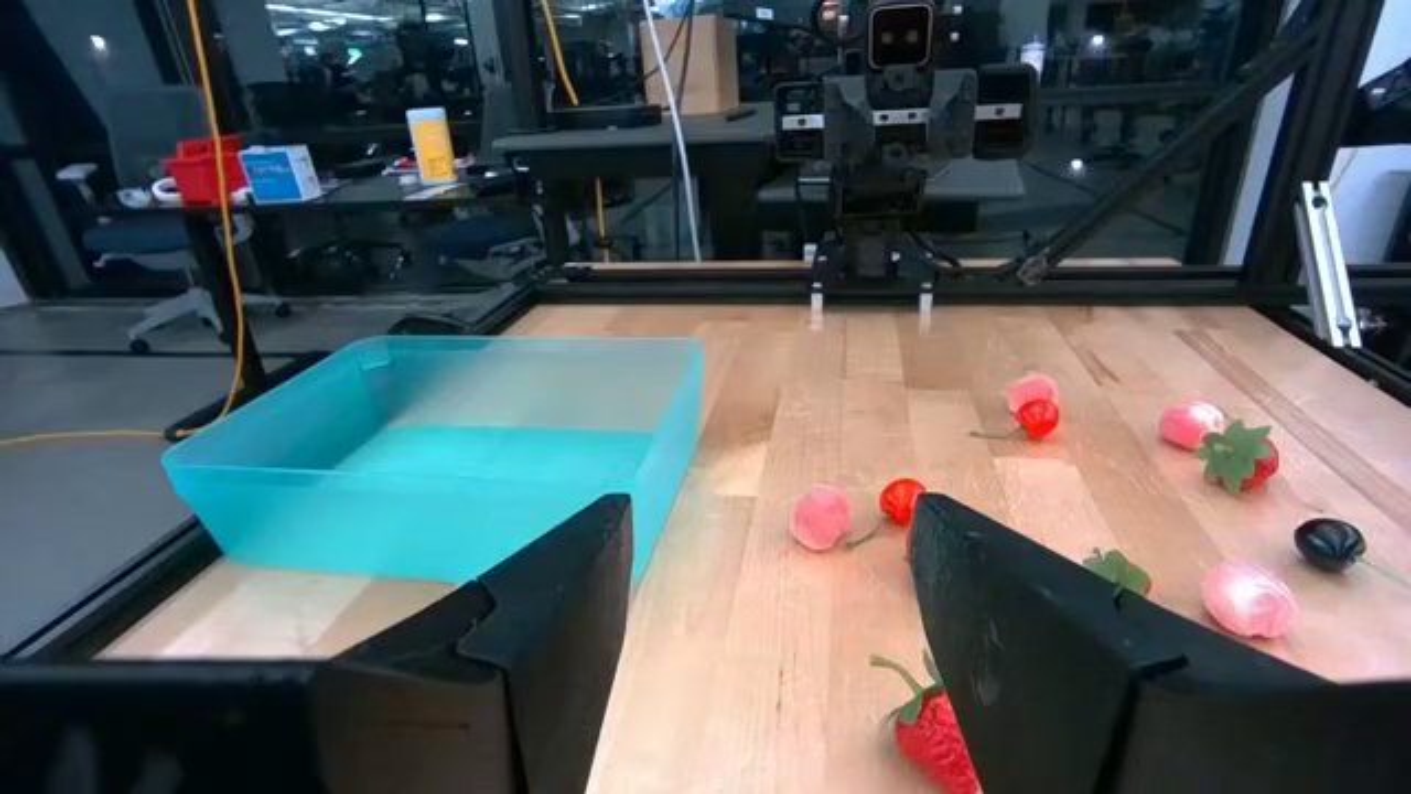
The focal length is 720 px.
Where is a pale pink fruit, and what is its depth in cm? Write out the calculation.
Pixel: (821, 519)
Edge pixels: (798, 540), (845, 494)
Apparent span = √((845 - 798)² + (540 - 494)²) = 66 px
True span ≈ 3.4 cm
Depth = focal length · true span / apparent span = 720 · 3.4 / 66 = 37.1 cm
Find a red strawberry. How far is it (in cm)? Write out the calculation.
Pixel: (1237, 451)
Edge pixels: (1227, 427), (1252, 489)
Apparent span = √((1252 - 1227)² + (489 - 427)²) = 67 px
True span ≈ 3.6 cm
Depth = focal length · true span / apparent span = 720 · 3.6 / 67 = 38.7 cm
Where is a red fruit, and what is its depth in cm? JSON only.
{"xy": [1037, 415], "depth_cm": 45.4}
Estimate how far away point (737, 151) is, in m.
1.014
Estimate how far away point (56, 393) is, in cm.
290.1
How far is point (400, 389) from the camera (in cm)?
52.6
